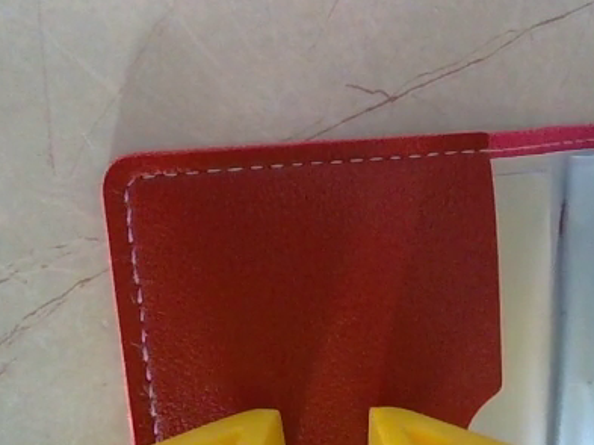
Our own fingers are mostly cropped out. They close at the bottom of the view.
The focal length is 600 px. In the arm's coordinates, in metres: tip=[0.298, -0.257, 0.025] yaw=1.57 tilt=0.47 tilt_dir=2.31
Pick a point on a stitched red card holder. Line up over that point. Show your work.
Stitched red card holder: at (312, 280)
Going straight down, the gripper lands at: (316, 429)
Offset right in the image ≈ 0.000 m
Offset up in the image ≈ 0.025 m
Image right, in the arm's axes = (cos(yaw), sin(yaw)) = (cos(1.57), sin(1.57)) = (0.001, 1.000)
Image up, in the arm's axes = (-sin(yaw), cos(yaw)) = (-1.000, 0.001)
Move = offset right × image right + offset up × image up = 0.000 × (0.001, 1.000) + 0.025 × (-1.000, 0.001) = (-0.025, 0.000) m
New position = tip + move = (0.298, -0.257) + (-0.025, 0.000) = (0.273, -0.257) m
Distance to move = √((-0.025)² + 0.000²) = 0.025 m
Lined up before the move (within 0.02 m)? 0.025 ≥ 0.02, so no
